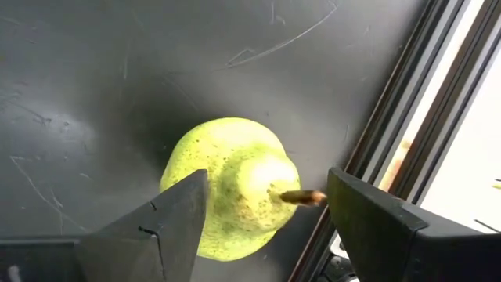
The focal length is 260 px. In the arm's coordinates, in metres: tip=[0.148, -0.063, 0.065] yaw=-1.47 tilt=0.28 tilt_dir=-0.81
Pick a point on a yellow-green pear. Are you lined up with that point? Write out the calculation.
Yellow-green pear: pixel (234, 184)
Where the gripper would land: (273, 183)
Error right in the picture ≈ -0.018 m
Error up in the picture ≈ 0.004 m
Picture right, in the arm's axes = (cos(yaw), sin(yaw)) = (cos(-1.47), sin(-1.47)) = (0.101, -0.995)
Picture up, in the arm's axes = (-sin(yaw), cos(yaw)) = (0.995, 0.101)
Move = error right · picture right + error up · picture up = -0.018 · (0.101, -0.995) + 0.004 · (0.995, 0.101) = (0.002, 0.018) m
Goal = tip + move = (0.148, -0.063) + (0.002, 0.018) = (0.150, -0.045) m
Distance to move = √(0.002² + 0.018²) = 0.018 m
Lined up (within 0.02 m)? 0.018 < 0.02, so yes
